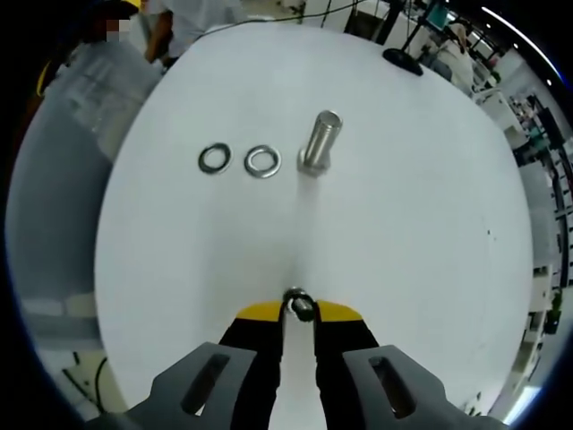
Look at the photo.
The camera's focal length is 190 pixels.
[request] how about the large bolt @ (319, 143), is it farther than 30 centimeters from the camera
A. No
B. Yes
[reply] A.
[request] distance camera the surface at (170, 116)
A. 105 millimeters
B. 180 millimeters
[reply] B.
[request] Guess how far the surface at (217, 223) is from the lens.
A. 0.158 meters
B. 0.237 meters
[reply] A.
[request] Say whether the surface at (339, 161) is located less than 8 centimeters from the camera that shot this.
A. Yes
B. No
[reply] B.
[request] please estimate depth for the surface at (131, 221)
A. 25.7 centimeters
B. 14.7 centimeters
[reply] B.
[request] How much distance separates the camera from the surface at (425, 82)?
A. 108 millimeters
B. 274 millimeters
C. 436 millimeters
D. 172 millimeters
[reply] B.
